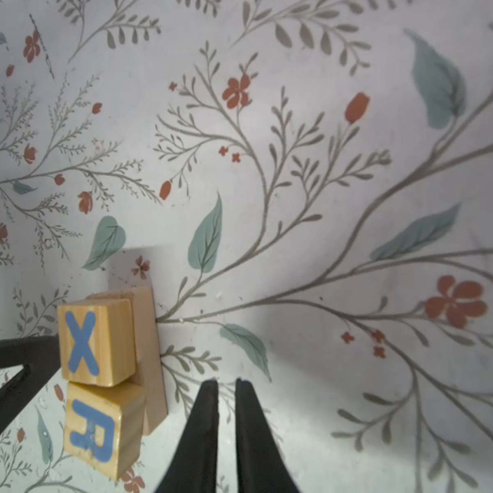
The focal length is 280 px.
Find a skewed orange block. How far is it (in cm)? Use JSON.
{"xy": [94, 322], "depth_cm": 10.9}
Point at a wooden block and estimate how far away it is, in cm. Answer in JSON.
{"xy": [102, 438], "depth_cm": 10.7}
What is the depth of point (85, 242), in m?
0.152
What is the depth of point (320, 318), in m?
0.104
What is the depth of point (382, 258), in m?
0.096
